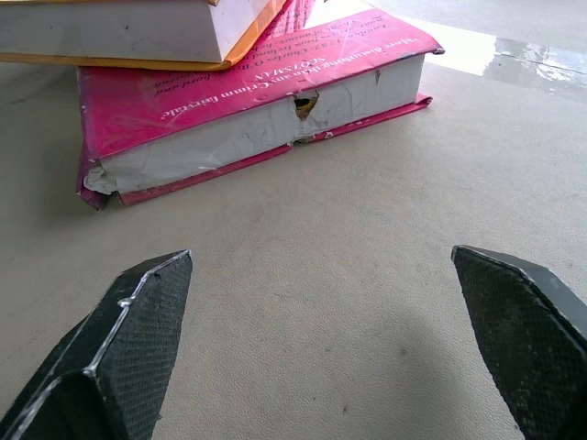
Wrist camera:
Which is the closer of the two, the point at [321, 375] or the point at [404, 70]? The point at [321, 375]
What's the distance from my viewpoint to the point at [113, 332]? 61 mm
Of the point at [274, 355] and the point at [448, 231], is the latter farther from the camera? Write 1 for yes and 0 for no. 1
